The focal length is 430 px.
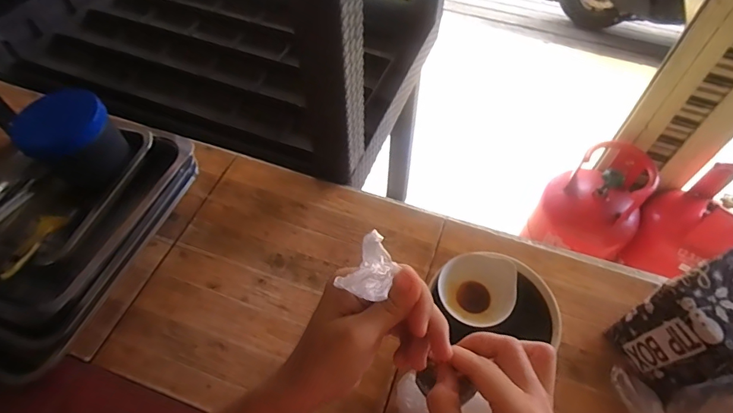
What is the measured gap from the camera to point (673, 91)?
1.067 meters

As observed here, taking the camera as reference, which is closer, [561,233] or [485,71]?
[561,233]

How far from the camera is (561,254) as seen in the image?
2.295 ft

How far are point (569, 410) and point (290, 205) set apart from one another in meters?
0.520

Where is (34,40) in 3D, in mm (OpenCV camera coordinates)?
(-788, -397, 1062)

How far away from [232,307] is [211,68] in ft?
2.168

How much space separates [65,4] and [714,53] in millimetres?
1569

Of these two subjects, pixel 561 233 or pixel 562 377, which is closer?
pixel 562 377

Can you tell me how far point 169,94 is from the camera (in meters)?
1.057

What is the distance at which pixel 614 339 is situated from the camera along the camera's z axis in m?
0.601

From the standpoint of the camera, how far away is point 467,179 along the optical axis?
2.084 m

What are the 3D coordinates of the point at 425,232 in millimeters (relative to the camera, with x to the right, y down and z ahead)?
(99, 43, 724)

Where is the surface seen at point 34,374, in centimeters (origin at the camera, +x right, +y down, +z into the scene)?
(-41.5, 21.0, 56.1)

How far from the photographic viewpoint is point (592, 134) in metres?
1.942

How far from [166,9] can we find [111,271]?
811 millimetres

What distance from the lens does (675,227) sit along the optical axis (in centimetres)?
119.3

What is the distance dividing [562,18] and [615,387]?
2.476 metres

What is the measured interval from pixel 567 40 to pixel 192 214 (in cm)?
239.7

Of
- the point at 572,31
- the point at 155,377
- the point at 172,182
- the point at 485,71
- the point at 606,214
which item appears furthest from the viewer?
the point at 572,31

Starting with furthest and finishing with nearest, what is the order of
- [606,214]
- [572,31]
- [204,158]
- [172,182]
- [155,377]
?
1. [572,31]
2. [606,214]
3. [204,158]
4. [172,182]
5. [155,377]

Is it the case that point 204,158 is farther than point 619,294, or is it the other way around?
point 204,158

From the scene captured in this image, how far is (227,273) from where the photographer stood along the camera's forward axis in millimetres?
683

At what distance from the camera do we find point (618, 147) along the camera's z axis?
3.968 ft
